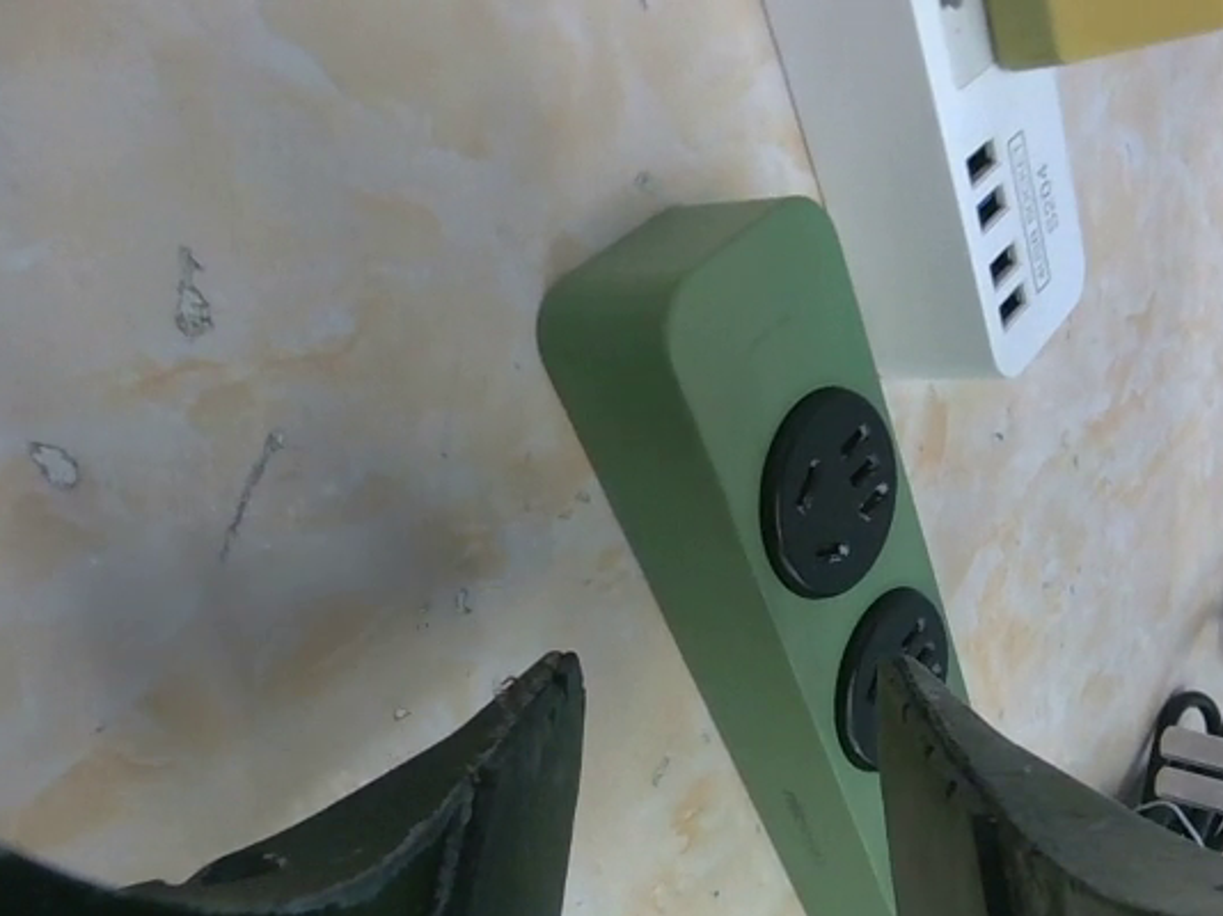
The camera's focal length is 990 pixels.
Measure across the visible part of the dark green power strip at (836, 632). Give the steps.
Actual size ~ 5.1 cm
Edges: (703, 695), (933, 587)
Apparent size = sqrt((933 - 703)**2 + (695 - 587)**2) = 254 px
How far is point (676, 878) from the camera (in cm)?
20.0
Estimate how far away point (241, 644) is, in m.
0.130
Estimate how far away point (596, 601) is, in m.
0.175
